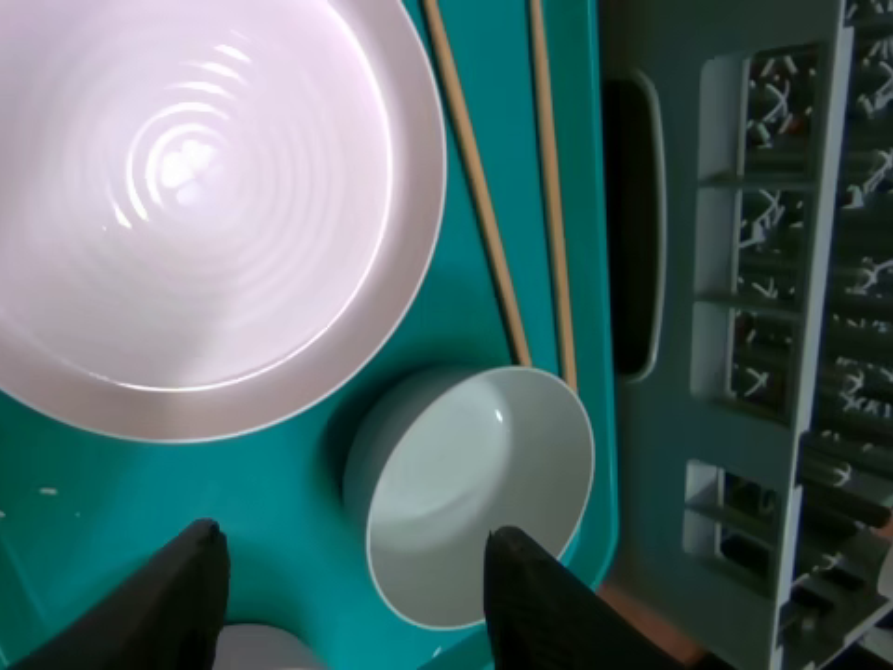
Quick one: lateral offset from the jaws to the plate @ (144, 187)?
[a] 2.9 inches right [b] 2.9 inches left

b

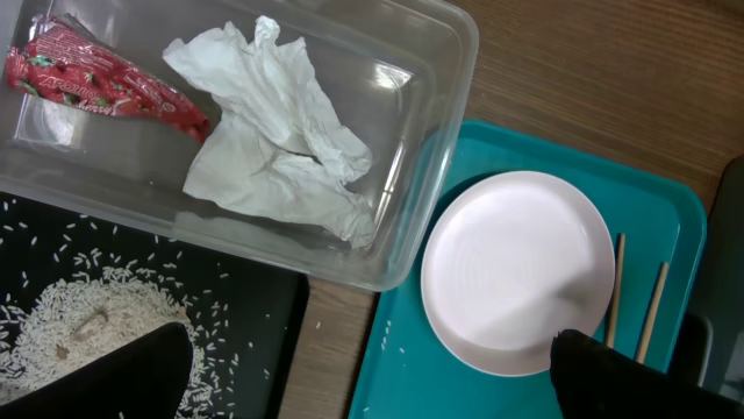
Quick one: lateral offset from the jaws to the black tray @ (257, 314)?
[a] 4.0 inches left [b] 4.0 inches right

a

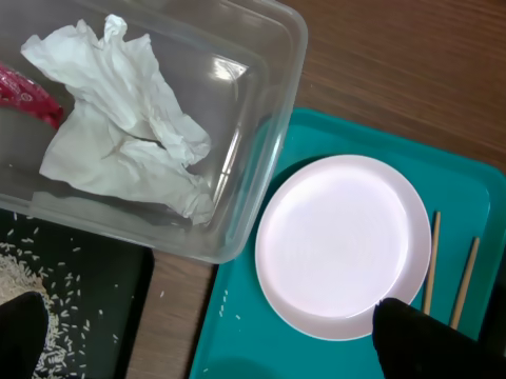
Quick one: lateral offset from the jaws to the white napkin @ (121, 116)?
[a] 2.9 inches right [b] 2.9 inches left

b

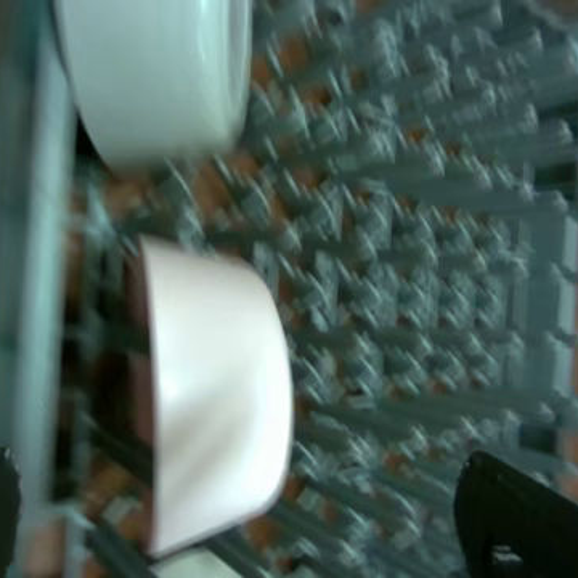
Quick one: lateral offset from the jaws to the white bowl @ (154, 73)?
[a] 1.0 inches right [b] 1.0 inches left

b

